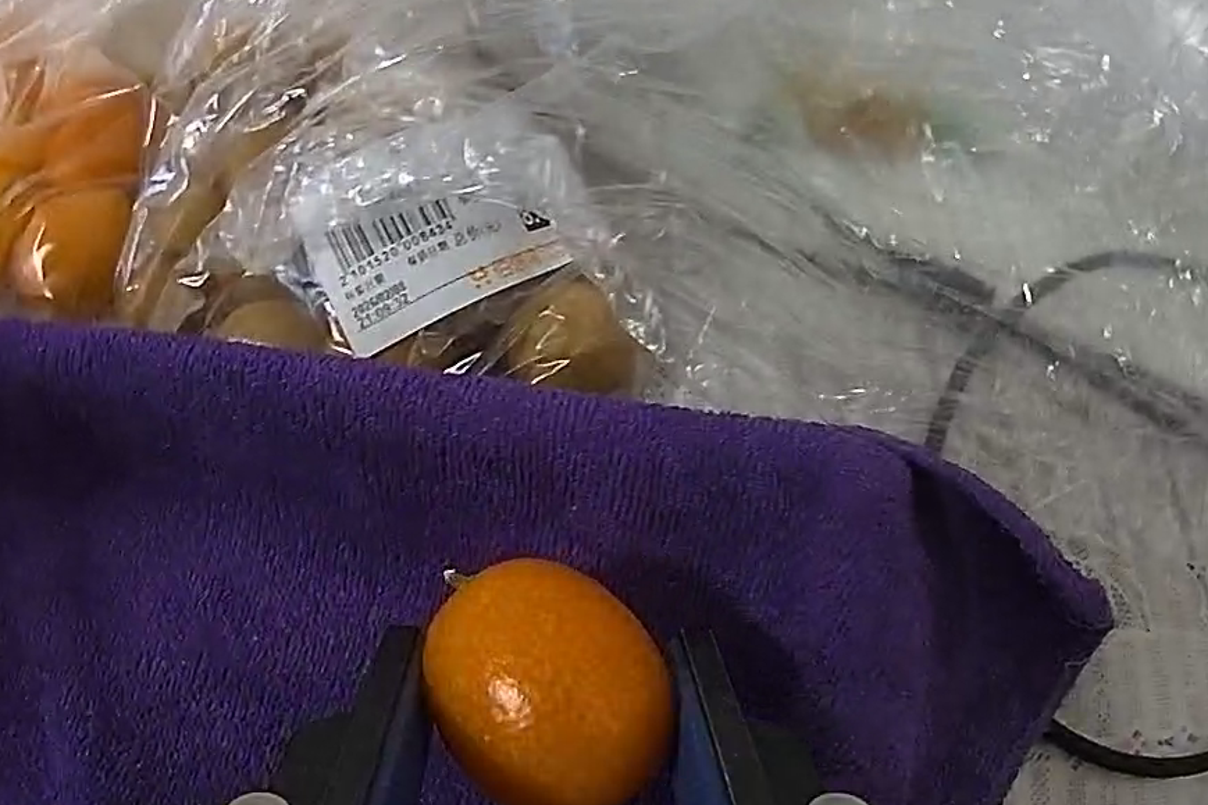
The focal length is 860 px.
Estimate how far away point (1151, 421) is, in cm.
16.1
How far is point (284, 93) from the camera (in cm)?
16.5
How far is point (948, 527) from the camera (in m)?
0.129
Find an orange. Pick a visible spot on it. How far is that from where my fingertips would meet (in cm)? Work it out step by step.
Where the fingertips would meet: at (555, 670), depth ≈ 12.9 cm
Orange: at (542, 677), depth ≈ 9.9 cm
Forward = object depth - fingertip depth = 9.9 - 12.9 = -3.0 cm
Right of the fingertips ≈ -0.2 cm
Down from the fingertips ≈ -0.8 cm
Straight-line distance = √(forward² + right² + down²) = √((-3.0)² + (-0.2)² + (-0.8)²) = 3.1 cm
